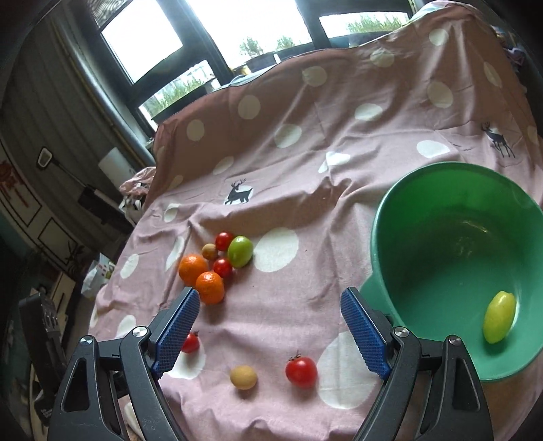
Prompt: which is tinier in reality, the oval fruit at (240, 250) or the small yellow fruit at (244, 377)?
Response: small yellow fruit

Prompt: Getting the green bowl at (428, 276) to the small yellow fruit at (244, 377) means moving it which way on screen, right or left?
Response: left

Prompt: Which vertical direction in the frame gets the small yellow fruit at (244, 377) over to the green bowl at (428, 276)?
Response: up

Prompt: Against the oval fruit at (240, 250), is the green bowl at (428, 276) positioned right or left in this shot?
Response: right

